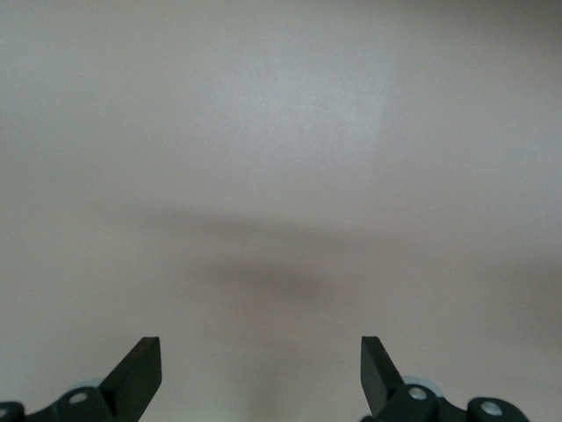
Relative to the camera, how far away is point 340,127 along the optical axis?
499 millimetres

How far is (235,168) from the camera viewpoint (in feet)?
1.69

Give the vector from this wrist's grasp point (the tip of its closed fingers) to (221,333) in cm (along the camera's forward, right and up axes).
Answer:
(40.8, -9.4, -13.8)

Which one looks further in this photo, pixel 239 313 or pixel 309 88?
pixel 239 313

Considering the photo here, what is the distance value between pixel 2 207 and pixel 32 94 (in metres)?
0.18

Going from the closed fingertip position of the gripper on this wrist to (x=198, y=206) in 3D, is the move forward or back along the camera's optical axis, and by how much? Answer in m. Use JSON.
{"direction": "forward", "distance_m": 0.362}

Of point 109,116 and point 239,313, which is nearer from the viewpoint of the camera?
point 109,116

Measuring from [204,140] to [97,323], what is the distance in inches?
14.14

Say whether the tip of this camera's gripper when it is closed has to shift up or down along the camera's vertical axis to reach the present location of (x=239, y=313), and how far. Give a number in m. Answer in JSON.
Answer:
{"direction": "down", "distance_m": 0.101}

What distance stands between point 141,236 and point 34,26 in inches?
12.91

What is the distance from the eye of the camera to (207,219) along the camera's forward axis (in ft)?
1.74

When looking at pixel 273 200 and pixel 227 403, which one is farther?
pixel 227 403

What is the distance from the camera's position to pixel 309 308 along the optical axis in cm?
56.1

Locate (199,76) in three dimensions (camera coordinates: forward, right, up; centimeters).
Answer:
(48.6, -12.0, 19.9)

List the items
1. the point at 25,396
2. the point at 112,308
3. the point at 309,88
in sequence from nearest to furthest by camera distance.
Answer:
the point at 309,88
the point at 112,308
the point at 25,396

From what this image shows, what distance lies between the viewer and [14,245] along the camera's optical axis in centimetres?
54.2

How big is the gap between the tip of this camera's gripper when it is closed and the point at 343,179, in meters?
0.38

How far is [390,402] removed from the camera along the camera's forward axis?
104mm

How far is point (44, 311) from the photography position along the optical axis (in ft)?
1.85

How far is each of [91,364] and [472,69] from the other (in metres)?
0.77

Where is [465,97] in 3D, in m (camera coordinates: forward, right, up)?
(0.488, 0.263, 0.170)

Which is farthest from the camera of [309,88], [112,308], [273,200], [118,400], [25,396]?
[25,396]

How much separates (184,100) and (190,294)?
0.30 m

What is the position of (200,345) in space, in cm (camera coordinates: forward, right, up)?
(57.7, -14.1, -22.3)

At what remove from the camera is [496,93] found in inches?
19.15

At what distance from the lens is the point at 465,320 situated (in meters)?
0.56

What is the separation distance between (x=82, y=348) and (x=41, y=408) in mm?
145
